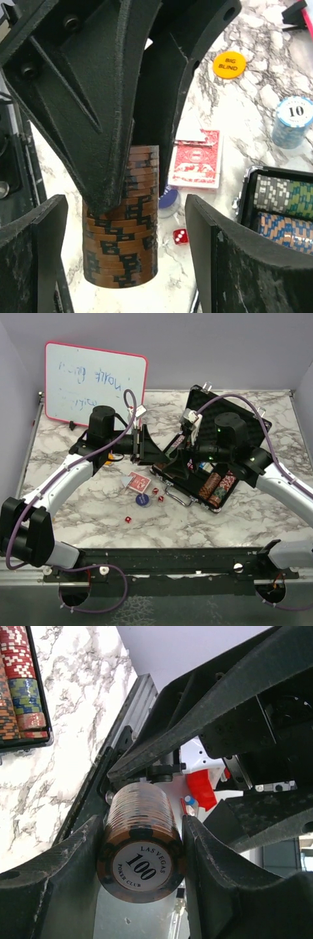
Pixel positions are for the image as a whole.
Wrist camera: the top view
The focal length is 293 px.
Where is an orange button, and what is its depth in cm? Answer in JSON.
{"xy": [229, 64], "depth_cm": 44.7}
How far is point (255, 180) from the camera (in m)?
0.34
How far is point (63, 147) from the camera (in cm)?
13.0
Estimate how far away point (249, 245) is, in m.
0.08
